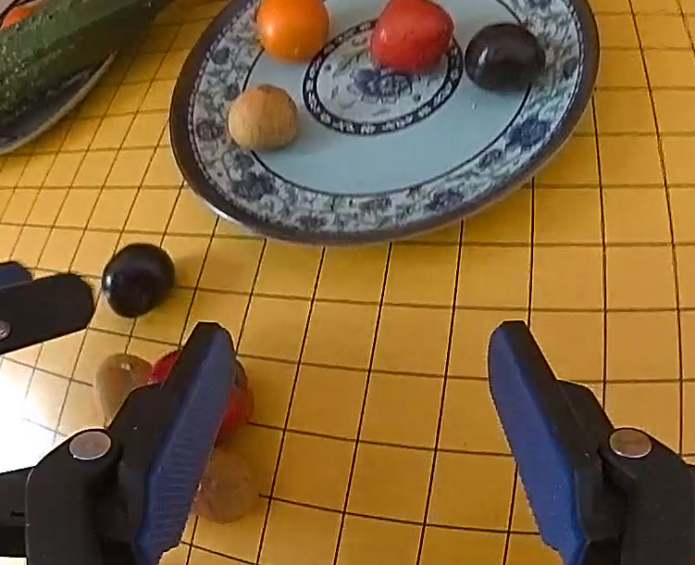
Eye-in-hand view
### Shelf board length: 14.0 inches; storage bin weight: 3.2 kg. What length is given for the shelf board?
14.0 inches

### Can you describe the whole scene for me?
A floral plate holding an orange, a red, a dark and a tan item sits on a yellow surface marked with grid lines. More small round items lie on the surface near the left gripper finger, and a long green vegetable rests on another plate in the upper left corner. The gripper's fingers are open at the bottom of the view.

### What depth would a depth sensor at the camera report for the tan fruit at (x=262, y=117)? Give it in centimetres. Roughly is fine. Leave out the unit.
20

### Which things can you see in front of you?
I can see plates, a cucumber-like vegetable, and orange, red, tan and dark round items on a yellow gridded surface, along with gripper fingers.

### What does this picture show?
It shows an open gripper over a yellow gridded surface with fruit-like items on and around a floral plate.

